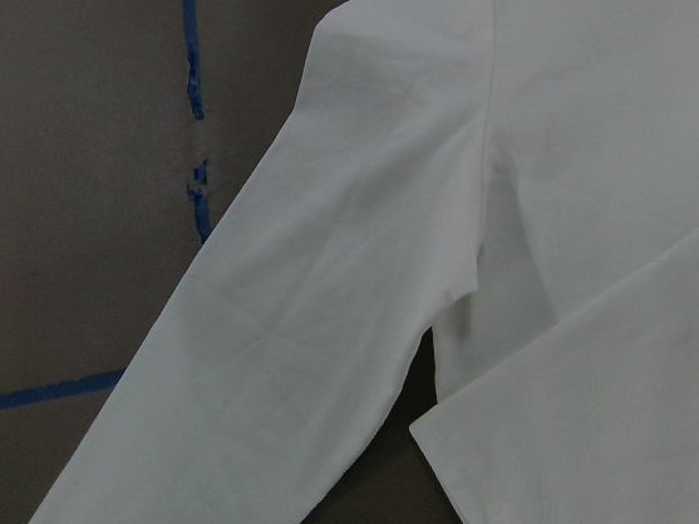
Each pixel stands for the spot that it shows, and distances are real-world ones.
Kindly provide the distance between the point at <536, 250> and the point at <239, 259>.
16 cm

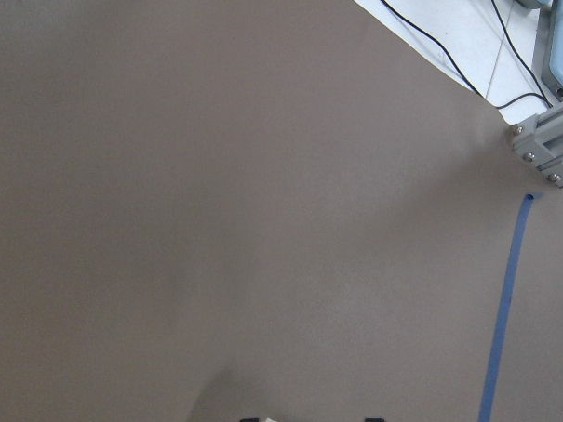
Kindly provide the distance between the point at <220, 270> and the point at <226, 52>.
15 cm

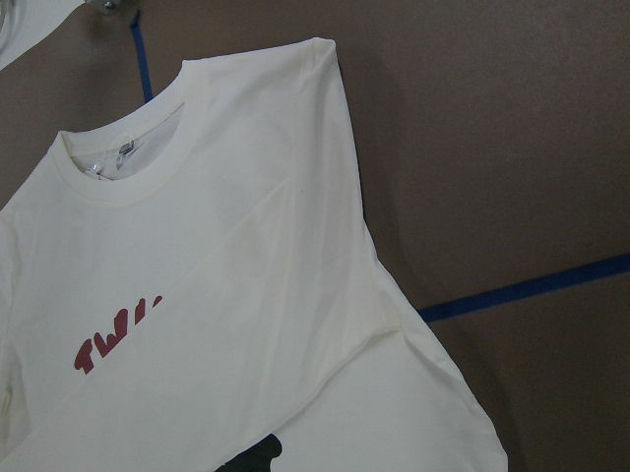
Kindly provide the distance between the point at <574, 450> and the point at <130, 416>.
34 cm

